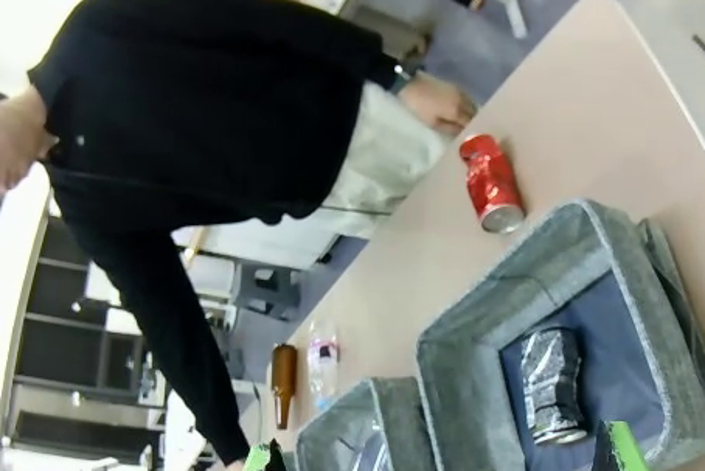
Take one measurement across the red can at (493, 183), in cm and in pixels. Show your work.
True span ~ 5.6 cm
Opposite edges: (470, 190), (514, 177)
Span in the image = sqrt((514 - 470)**2 + (190 - 177)**2) = 46 px
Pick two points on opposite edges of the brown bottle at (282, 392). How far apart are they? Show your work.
True span ~ 19.1 cm
Opposite edges: (280, 429), (285, 344)
Span in the image = sqrt((285 - 280)**2 + (429 - 344)**2) = 85 px
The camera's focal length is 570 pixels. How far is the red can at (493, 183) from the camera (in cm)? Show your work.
Distance from the camera = focal length * true span / span in the image = 570 * 5.6 / 46 = 69.4 cm
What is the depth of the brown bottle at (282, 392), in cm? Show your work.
Distance from the camera = focal length * true span / span in the image = 570 * 19.1 / 85 = 128.1 cm
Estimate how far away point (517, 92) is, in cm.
70.0
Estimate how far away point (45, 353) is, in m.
5.28
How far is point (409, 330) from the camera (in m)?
0.85
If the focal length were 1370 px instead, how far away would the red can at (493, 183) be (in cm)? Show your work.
Distance from the camera = focal length * true span / span in the image = 1370 * 5.6 / 46 = 166.8 cm
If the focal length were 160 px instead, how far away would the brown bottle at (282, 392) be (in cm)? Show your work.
Distance from the camera = focal length * true span / span in the image = 160 * 19.1 / 85 = 36.0 cm
